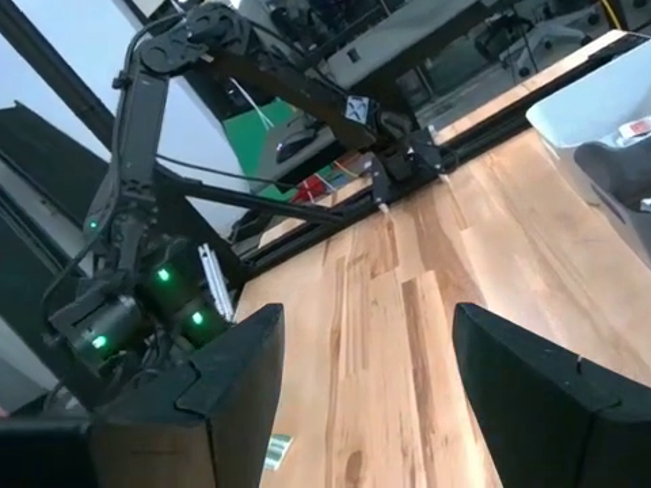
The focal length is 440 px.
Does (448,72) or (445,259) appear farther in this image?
(448,72)

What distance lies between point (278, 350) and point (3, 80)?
142.19 inches

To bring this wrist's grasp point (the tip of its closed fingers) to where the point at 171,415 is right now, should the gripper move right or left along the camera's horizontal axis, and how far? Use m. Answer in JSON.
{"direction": "left", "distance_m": 0.033}

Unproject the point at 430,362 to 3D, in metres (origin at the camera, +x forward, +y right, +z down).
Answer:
(0.420, 0.101, 0.114)

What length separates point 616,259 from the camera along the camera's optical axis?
0.380 m

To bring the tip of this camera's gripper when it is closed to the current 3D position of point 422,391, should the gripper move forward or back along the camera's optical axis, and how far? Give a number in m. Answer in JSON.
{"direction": "forward", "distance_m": 0.291}

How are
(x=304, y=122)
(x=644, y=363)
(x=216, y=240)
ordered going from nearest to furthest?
(x=644, y=363) < (x=216, y=240) < (x=304, y=122)

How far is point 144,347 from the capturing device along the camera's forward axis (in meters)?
0.435

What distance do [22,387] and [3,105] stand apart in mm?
2154

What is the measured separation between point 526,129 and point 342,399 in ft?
1.588

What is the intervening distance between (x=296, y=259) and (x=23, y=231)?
255.2cm

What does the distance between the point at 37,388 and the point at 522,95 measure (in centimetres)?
408.8

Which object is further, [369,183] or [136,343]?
[369,183]

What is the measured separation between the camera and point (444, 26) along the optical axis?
0.945 m

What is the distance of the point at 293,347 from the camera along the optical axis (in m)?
0.579

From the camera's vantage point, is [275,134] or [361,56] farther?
[275,134]

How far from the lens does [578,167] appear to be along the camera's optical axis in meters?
0.385

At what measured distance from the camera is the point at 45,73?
2.108 ft

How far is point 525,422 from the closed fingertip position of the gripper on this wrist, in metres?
0.043

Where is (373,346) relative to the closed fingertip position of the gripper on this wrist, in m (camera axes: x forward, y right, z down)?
(0.378, 0.041, 0.095)

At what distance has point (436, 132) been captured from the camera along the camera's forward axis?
0.832 m

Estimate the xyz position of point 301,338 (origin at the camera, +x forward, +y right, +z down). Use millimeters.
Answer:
(583, -31, 125)

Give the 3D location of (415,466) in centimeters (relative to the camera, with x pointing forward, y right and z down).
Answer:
(34.5, 7.2, 17.7)

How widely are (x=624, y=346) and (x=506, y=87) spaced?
124.74 inches

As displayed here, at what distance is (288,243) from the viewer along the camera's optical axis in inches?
32.92

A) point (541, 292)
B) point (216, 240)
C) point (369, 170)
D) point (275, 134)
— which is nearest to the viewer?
point (541, 292)

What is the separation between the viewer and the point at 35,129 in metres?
2.920
